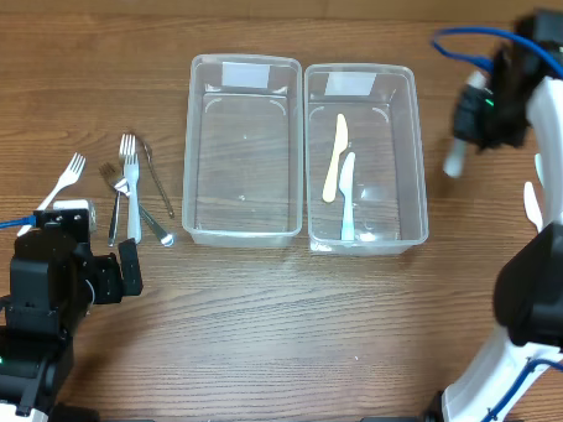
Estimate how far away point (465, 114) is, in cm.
76.4
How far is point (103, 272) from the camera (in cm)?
66.3
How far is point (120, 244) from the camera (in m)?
0.677
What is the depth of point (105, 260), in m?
0.656
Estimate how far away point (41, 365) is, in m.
0.502
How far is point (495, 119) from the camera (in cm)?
72.0
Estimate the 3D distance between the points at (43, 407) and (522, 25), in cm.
68.0
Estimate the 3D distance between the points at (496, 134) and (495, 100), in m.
0.053
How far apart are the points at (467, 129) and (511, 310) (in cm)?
31.3
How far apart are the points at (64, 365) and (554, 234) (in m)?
0.456
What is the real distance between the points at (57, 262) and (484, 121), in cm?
55.8
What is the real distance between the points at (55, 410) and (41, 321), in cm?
20.7
